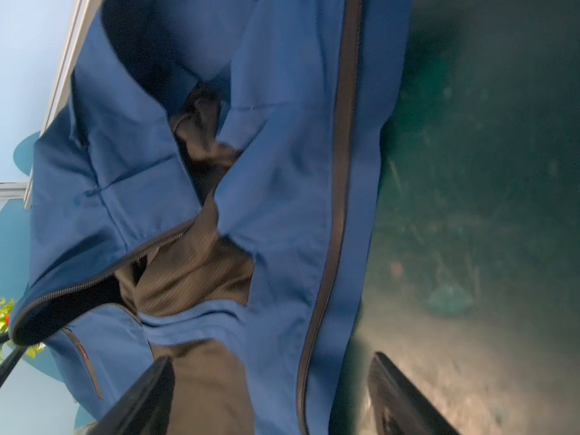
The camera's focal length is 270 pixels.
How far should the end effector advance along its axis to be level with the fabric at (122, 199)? About 5.2 inches along the axis.
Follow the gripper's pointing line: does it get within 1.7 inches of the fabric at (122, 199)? No
